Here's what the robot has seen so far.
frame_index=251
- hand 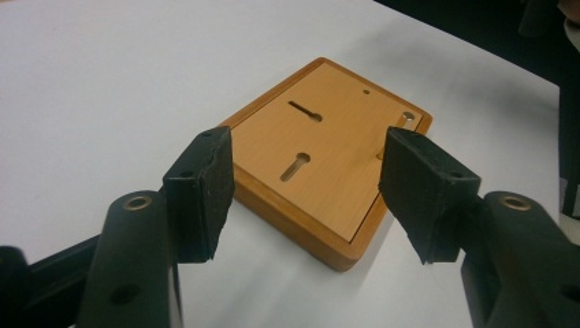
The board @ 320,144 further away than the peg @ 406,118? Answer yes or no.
No
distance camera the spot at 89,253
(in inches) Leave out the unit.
2.7
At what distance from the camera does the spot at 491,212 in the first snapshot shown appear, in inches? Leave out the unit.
2.7
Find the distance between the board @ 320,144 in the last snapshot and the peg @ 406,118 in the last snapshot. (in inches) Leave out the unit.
3.8
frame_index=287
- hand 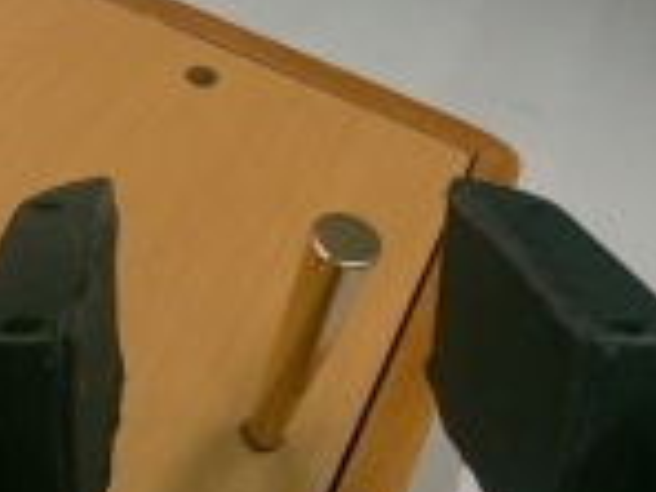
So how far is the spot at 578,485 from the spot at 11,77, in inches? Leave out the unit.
6.6
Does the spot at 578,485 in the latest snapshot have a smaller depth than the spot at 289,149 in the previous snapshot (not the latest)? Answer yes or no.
Yes
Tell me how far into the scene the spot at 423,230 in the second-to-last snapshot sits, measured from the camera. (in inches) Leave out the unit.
3.4
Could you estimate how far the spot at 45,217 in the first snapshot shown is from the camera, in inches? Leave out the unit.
6.5
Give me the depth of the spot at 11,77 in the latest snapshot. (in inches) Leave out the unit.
8.3
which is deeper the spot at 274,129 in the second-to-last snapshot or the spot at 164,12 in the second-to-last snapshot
spot at 164,12 in the second-to-last snapshot
